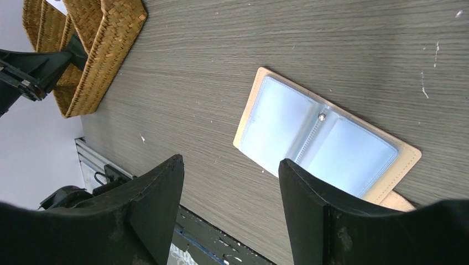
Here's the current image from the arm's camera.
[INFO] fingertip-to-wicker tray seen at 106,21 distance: 0.291 m
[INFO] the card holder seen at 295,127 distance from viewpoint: 0.233 m
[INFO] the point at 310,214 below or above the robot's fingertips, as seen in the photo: below
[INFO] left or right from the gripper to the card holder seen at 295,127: right
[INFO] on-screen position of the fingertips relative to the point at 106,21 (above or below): below
